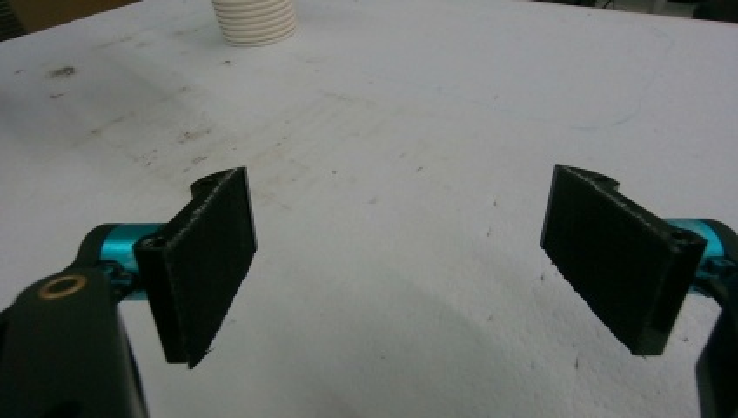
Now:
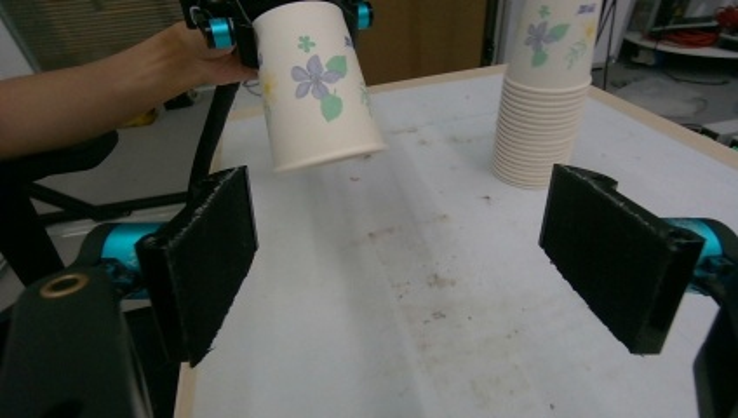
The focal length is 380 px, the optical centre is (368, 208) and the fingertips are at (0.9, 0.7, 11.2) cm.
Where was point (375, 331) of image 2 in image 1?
[125, 200]
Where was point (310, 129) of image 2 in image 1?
out of view
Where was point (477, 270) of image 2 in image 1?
[232, 113]
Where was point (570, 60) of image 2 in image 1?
out of view
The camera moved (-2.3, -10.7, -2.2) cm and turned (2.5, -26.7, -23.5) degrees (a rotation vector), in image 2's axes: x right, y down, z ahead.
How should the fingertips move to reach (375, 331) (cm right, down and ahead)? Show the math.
In image 1: (125, 200)
Lens distortion: small
Corrected for the turn = (125, 200) rotated by (-2.5, 26.7, 23.5) degrees = (341, 168)
Parallax in y = 168 − 331 = -163 px
Pixels from centre = 168 − 208 = -40 px
Depth = (focal length × move down − pixels from centre × move ahead) / parallax = (380 × (-10.7) − (-40) × (-2.2)) / (-163) = (-4066 − 88) / (-163) = -4154 / (-163) = 25.5 cm
Right of the camera = (x − centre x) × depth / focal length = (375 − 368) × 25.5 / 380 = 0.5 cm
Down from the camera = (y − centre y) × depth / focal length = (331 − 208) × 25.5 / 380 = 8.3 cm
Offset = (right, down, depth) − fingertips = (0.5, 8.3, 25.5) − (0.9, 0.7, 11.2) = (-0.4, 7.6, 14.3) cm
Is that point where the fingertips would close? no
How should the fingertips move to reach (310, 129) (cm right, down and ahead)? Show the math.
In image 1: out of view, so can't triangulate
Estimated depth ≈ 17.8 cm
Right of the camera = (x − centre x) × depth / focal length = (310 − 368) × 17.8 / 380 = -2.7 cm
Down from the camera = (y − centre y) × depth / focal length = (129 − 208) × 17.8 / 380 = -3.7 cm
Offset = (right, down, depth) − fingertips = (-2.7, -3.7, 17.8) − (0.9, 0.7, 11.2) = (-3.6, -4.4, 6.6) cm
Is that point where the fingertips would close? no
